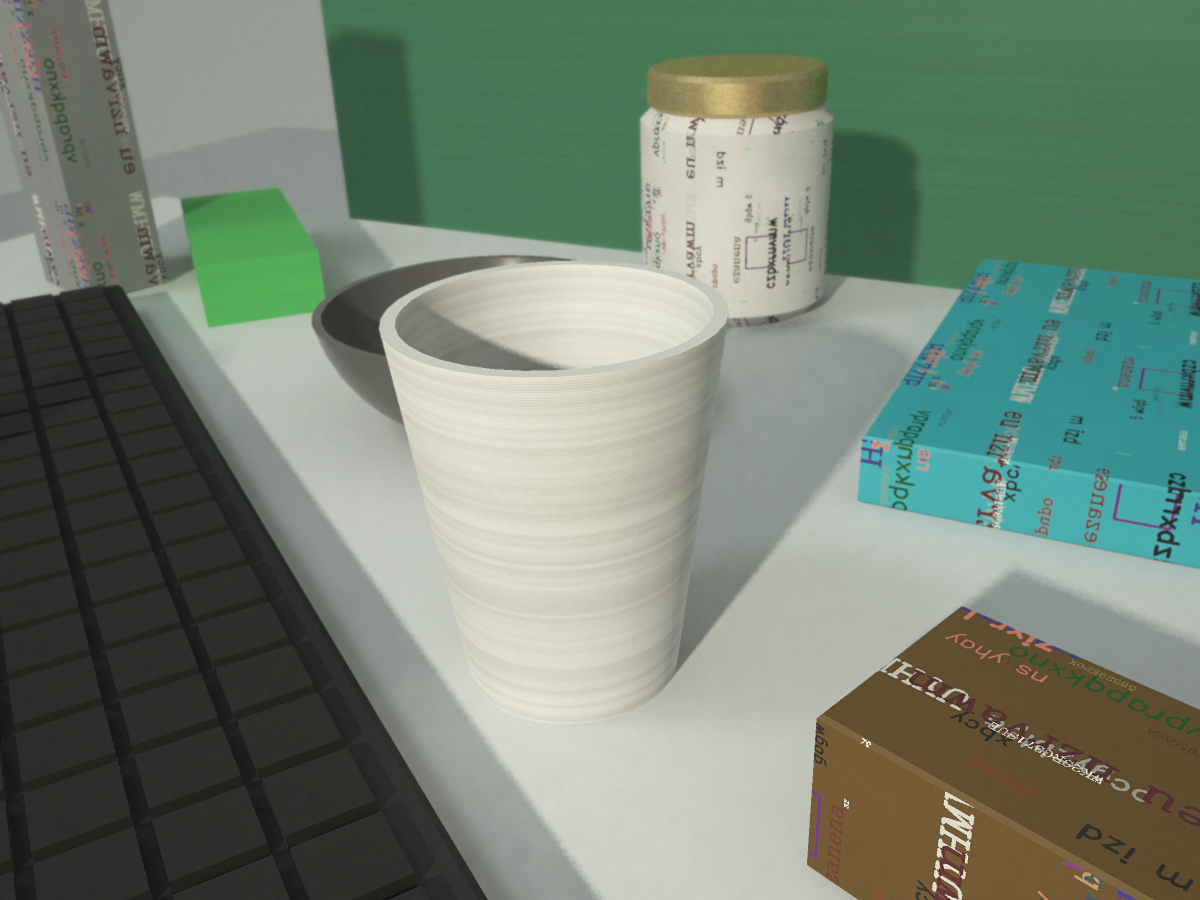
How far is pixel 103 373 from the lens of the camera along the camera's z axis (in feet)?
1.260

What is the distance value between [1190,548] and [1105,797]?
0.139 m

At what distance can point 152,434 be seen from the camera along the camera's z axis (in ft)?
1.104

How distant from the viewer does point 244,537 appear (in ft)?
0.934

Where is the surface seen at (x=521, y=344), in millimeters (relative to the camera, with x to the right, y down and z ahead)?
(-18, -24, 254)

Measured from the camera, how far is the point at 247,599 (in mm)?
253

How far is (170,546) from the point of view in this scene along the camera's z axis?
0.279m

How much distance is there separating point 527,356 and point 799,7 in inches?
18.87

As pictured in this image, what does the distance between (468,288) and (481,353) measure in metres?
0.015

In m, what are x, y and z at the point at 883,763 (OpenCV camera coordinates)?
(0.045, 0.050, 0.176)

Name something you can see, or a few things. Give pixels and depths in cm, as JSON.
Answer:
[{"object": "block", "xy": [251, 257], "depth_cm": 47.1}, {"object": "jar", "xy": [739, 179], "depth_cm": 42.0}]

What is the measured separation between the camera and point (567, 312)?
0.253 m

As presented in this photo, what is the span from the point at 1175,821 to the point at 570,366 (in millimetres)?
151

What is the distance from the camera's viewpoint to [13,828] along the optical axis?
19.6 centimetres

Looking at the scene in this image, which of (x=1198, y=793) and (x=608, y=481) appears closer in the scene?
(x=1198, y=793)

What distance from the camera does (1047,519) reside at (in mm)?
294

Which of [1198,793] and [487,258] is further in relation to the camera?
[487,258]

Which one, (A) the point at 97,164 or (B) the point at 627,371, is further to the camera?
(A) the point at 97,164
